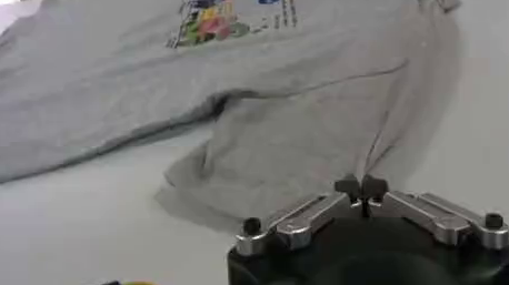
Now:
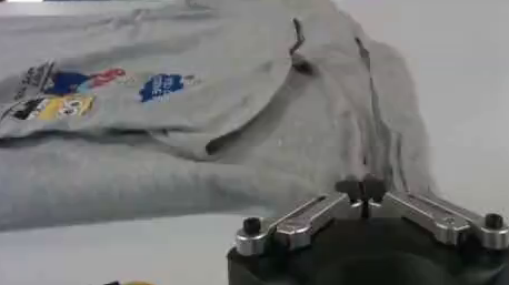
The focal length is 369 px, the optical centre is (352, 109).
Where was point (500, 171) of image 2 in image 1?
[474, 38]
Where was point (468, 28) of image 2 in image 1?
out of view
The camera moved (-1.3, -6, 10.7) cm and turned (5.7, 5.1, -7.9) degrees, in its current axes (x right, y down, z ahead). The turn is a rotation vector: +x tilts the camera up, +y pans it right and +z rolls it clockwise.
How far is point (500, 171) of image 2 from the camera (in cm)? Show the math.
Match in image 1: (474, 38)
Lens distortion: small
With the camera's turn undone = (474, 38) rotated by (-5.7, -5.1, 7.9) degrees = (443, 91)
Parallax in y = 91 - 171 = -80 px
Pixels from centre = 91 - 109 = -18 px
Depth = (focal length × move down - pixels from centre × move ahead) / parallax = (369 × (-6) - (-18) × 10.7) / (-80) = (-2214 - (-192.6)) / (-80) = -2021.4 / (-80) = 25.3 cm
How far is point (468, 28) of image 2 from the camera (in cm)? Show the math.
Match in image 1: out of view, so can't triangulate
Depth ≈ 45.6 cm
